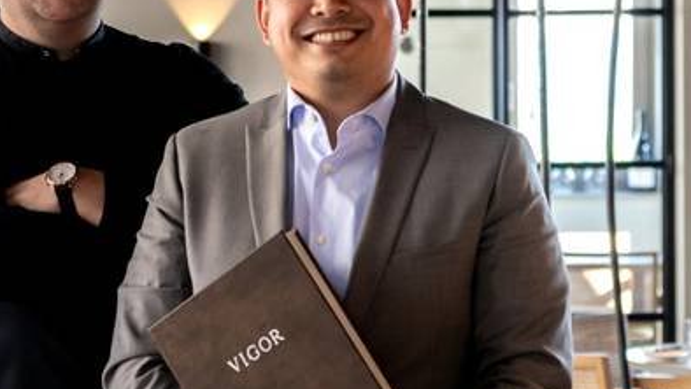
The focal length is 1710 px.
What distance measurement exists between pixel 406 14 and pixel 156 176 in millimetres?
393

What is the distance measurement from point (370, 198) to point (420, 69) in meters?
0.28

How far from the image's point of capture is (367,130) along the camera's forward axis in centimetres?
209

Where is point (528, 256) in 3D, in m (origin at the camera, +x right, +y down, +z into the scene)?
(0.22, 0.07, 2.02)

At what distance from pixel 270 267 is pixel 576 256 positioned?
8030 millimetres

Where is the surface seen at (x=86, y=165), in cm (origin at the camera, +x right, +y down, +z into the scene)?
(-37, -4, 241)

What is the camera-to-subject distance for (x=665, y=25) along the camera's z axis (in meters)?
9.74

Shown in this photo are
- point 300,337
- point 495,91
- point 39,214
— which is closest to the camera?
point 300,337

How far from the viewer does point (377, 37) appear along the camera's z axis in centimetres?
206

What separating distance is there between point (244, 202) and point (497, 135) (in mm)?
315

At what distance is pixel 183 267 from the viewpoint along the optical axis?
2.09 meters

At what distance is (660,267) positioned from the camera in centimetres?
978

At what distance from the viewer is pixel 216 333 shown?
1.91 meters

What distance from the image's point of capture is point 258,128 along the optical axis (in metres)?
2.10

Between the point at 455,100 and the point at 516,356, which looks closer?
the point at 516,356

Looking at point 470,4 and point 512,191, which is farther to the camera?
point 470,4

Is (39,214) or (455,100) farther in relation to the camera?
(455,100)

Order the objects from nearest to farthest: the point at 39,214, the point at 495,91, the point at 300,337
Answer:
1. the point at 300,337
2. the point at 39,214
3. the point at 495,91

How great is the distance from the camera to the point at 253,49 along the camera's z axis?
9.63 meters

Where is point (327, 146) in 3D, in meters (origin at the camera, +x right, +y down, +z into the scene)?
(-0.02, -0.06, 2.10)

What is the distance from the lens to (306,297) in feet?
6.16

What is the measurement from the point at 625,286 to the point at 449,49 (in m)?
1.66

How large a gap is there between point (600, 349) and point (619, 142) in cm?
297
